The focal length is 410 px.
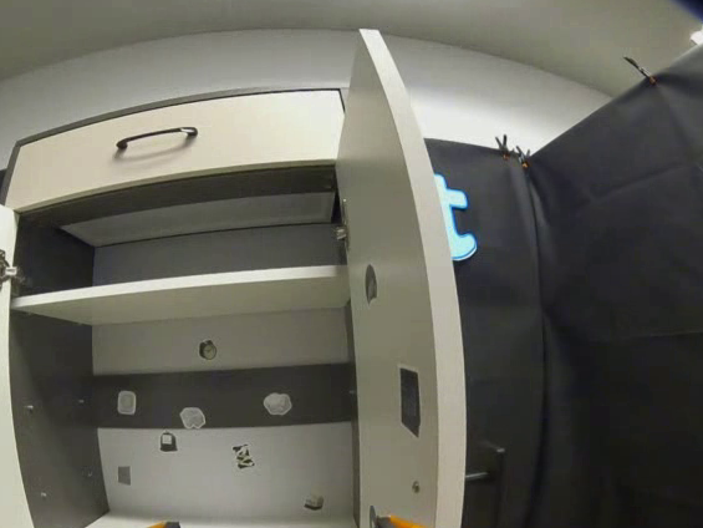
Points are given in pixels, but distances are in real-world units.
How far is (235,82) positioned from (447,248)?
125.5 centimetres

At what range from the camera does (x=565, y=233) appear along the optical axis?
40.65 inches

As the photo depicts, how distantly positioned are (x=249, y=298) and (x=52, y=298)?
28.9 cm

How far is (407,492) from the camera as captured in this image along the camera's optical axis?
0.711 ft

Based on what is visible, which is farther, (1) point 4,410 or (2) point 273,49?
(2) point 273,49

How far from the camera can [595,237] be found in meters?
0.913

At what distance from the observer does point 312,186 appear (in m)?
0.576

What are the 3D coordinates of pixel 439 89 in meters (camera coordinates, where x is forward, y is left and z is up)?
(1.316, -0.346, 0.735)

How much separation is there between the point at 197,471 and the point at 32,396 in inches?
14.51

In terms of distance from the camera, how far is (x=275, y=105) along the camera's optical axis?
1.758ft

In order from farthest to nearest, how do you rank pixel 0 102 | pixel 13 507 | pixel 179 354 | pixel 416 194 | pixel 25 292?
pixel 0 102 > pixel 179 354 > pixel 25 292 > pixel 13 507 > pixel 416 194

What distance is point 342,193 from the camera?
489 mm

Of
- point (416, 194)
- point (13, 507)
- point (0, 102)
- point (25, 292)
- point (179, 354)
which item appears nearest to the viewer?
point (416, 194)

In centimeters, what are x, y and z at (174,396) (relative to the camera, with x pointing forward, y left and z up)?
(66.7, 33.6, -28.2)

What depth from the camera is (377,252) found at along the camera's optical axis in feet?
1.034

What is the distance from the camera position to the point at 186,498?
60.6cm

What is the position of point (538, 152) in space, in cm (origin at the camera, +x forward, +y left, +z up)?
(116.4, -61.5, 43.7)

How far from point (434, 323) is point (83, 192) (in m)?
0.493

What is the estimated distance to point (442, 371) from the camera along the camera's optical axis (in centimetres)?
18.8

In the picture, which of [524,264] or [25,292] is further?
[524,264]

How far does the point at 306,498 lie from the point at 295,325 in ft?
1.289

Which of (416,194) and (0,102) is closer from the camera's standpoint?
(416,194)

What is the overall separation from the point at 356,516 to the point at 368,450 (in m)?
0.406
